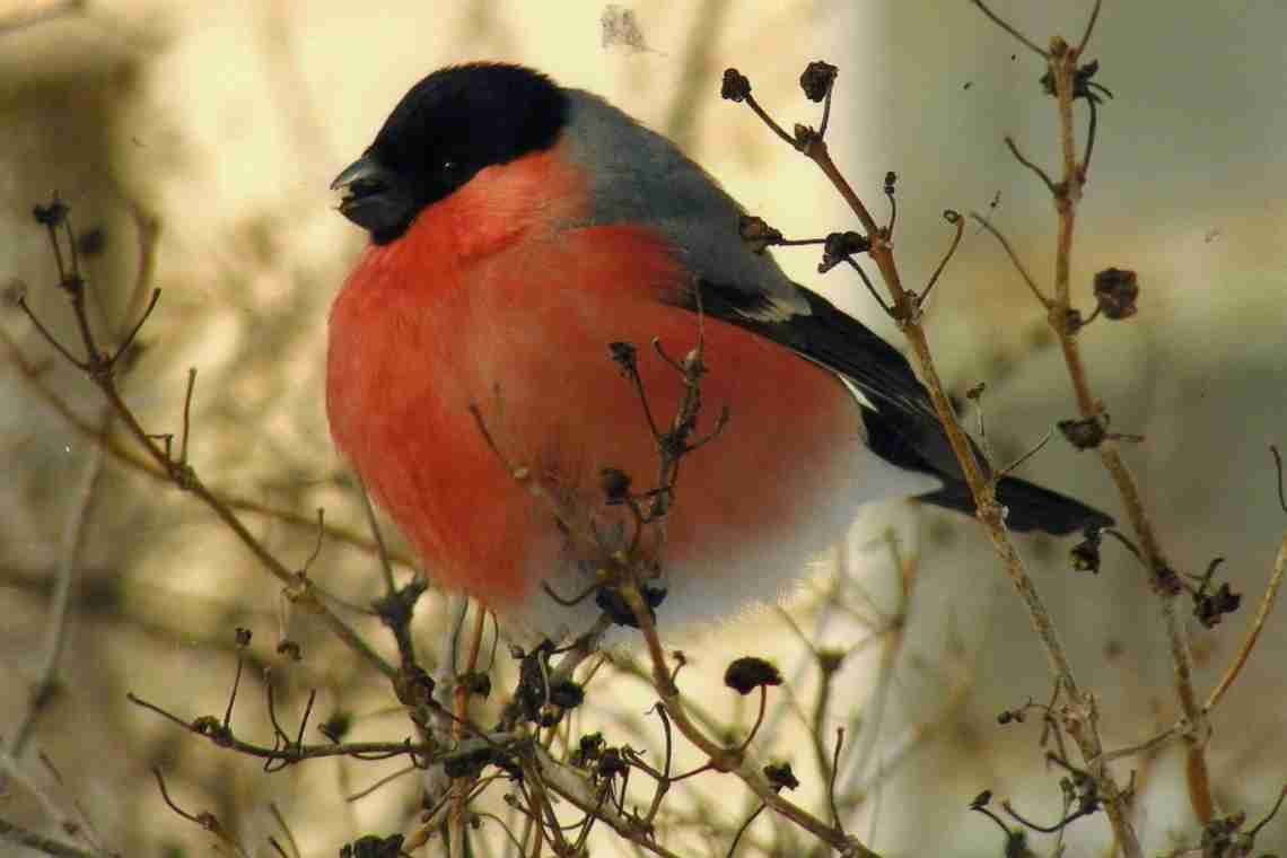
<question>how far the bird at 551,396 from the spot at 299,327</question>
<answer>160 mm.</answer>
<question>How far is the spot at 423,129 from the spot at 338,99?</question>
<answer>116 mm.</answer>
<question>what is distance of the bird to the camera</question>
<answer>437 mm.</answer>
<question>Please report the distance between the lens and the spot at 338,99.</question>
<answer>587 mm.</answer>
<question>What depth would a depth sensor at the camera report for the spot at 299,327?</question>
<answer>586 mm.</answer>
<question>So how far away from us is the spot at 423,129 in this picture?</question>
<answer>476 mm.</answer>
